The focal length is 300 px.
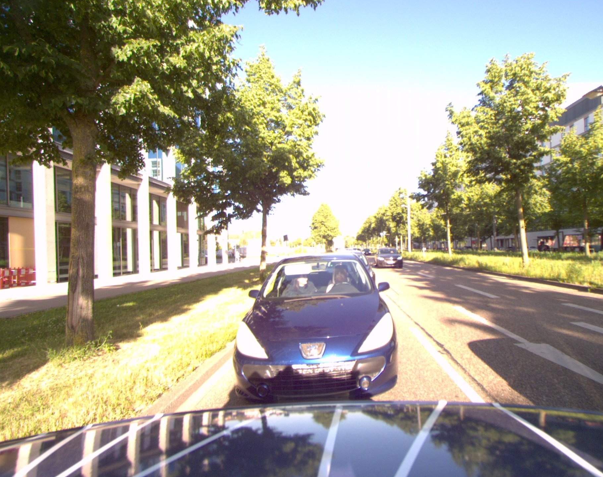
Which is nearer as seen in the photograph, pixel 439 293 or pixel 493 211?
pixel 439 293

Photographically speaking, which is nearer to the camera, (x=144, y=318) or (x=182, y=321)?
(x=182, y=321)

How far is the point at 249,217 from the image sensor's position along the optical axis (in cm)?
1748

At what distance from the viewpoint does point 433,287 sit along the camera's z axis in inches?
439

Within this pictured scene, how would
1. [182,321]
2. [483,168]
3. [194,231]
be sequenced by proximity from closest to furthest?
[182,321], [483,168], [194,231]

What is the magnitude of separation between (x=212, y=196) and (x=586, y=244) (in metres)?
27.7

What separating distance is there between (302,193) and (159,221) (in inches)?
793

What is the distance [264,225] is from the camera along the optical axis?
14.9 m

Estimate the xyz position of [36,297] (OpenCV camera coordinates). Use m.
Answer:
(-9.98, 2.29, 12.99)

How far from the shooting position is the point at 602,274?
32.0 feet

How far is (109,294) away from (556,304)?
15.9 m

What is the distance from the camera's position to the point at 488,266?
50.5 ft

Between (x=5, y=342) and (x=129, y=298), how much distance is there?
5387mm

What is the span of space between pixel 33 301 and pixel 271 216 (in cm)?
918

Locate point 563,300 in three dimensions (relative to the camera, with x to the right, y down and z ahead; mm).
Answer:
(7285, 1722, 7431)

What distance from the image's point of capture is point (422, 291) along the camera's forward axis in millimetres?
10302

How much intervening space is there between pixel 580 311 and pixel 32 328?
1269 cm

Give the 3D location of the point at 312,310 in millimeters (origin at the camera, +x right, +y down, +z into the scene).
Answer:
(155, 872, 3637)

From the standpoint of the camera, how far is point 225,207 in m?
14.2

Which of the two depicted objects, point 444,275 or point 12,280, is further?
point 12,280

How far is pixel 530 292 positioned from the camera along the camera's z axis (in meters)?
9.07

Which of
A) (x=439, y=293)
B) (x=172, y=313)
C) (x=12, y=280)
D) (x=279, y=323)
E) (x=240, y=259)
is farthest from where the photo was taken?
(x=240, y=259)

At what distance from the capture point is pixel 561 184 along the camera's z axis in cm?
2294
